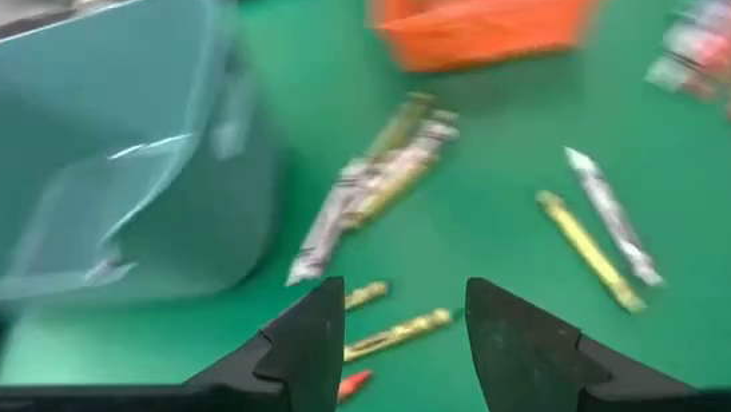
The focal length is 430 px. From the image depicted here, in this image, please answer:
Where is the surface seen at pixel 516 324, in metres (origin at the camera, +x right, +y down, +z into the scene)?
(0.027, 0.021, 0.077)

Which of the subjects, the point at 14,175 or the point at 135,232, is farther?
the point at 14,175

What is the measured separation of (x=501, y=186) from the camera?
10.96 inches

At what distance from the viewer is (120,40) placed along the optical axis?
1.028 ft

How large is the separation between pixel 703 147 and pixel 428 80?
18.7 centimetres

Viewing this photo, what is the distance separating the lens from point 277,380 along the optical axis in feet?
0.189

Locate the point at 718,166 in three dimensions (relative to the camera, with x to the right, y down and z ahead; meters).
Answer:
(0.203, -0.023, 0.246)

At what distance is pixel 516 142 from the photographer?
0.959 feet

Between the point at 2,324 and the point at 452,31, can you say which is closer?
the point at 452,31

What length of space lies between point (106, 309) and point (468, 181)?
0.273 m

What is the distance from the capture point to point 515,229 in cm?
26.1

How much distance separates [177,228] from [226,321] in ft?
0.311

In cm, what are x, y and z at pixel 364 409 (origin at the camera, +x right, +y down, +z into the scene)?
(-0.1, 11.2, 23.3)

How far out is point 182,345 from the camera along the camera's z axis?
0.934 feet

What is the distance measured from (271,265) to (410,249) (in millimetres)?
97

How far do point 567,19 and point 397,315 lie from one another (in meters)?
0.234

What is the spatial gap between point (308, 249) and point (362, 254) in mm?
37

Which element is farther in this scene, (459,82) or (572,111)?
(459,82)

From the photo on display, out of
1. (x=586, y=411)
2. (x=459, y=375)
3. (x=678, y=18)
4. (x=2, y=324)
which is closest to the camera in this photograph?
(x=586, y=411)

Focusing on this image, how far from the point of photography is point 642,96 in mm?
283

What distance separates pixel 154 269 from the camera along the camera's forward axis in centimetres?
22.9

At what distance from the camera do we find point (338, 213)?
0.294 meters

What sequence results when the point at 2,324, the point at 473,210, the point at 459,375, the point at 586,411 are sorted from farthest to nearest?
the point at 2,324 → the point at 473,210 → the point at 459,375 → the point at 586,411
